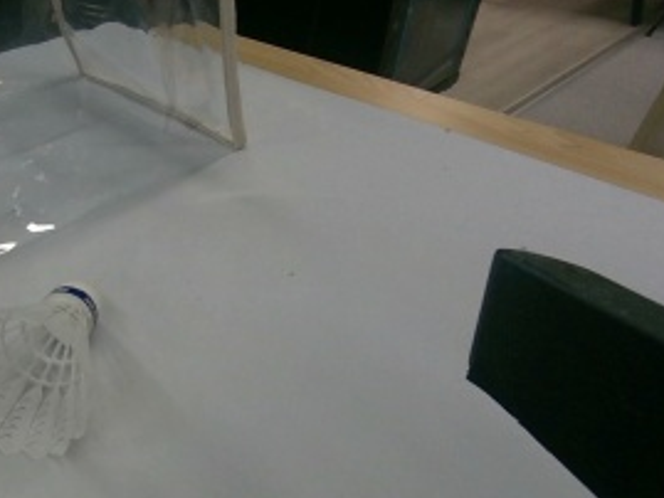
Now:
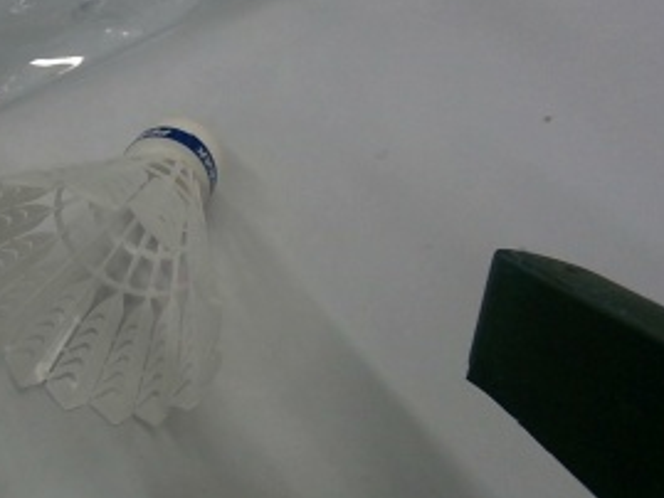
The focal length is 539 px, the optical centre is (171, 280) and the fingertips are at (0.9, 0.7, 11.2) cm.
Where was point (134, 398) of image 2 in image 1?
[48, 444]
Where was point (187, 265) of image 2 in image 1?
[81, 366]
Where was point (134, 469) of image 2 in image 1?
[48, 483]
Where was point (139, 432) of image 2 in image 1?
[51, 463]
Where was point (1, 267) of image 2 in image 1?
out of view
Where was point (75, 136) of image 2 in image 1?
[9, 294]
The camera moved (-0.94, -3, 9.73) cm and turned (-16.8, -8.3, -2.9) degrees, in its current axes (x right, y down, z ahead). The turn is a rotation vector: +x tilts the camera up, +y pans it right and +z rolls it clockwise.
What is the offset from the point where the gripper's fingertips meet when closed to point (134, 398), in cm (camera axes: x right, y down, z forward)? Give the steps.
Same point in image 1: (48, 444)
Lens distortion: small
Corrected for the turn = (48, 444) rotated by (16.8, 8.3, 2.9) degrees = (128, 275)
Parallax in y = 275 - 398 = -123 px
Pixels from centre = 275 - 280 = -5 px
Depth = (focal length * move down - pixels from centre * move ahead) / parallax = (539 * (-3) - (-5) * 9.73) / (-123) = (-1617 - (-48.65)) / (-123) = -1568.35 / (-123) = 12.8 cm
Right of the camera = (x - centre x) * depth / focal length = (134 - 171) * 12.8 / 539 = -0.9 cm
Down from the camera = (y - centre y) * depth / focal length = (398 - 280) * 12.8 / 539 = 2.8 cm
Offset = (right, down, depth) - fingertips = (-0.9, 2.8, 12.8) - (0.9, 0.7, 11.2) = (-1.8, 2.1, 1.6) cm
Between the fingers? no
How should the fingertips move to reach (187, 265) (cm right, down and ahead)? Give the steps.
Same point in image 1: (81, 366)
Lens distortion: small
Corrected for the turn = (81, 366) rotated by (16.8, 8.3, 2.9) degrees = (160, 204)
Parallax in y = 204 - 265 = -61 px
Pixels from centre = 204 - 280 = -76 px
Depth = (focal length * move down - pixels from centre * move ahead) / parallax = (539 * (-3) - (-76) * 9.73) / (-61) = (-1617 - (-739.48)) / (-61) = -877.52 / (-61) = 14.4 cm
Right of the camera = (x - centre x) * depth / focal length = (187 - 171) * 14.4 / 539 = 0.4 cm
Down from the camera = (y - centre y) * depth / focal length = (265 - 280) * 14.4 / 539 = -0.4 cm
Offset = (right, down, depth) - fingertips = (0.4, -0.4, 14.4) - (0.9, 0.7, 11.2) = (-0.5, -1.1, 3.2) cm
Between the fingers? no
